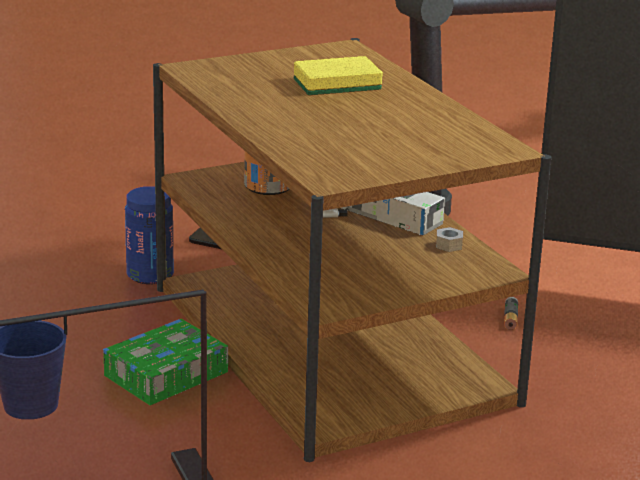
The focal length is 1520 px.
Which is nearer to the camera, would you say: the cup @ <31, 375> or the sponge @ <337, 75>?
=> the cup
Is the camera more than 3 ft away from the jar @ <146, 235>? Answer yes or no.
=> yes
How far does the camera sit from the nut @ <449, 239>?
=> 6.2 ft
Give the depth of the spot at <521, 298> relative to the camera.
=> 7.1 ft
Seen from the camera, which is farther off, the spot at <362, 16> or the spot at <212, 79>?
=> the spot at <362, 16>
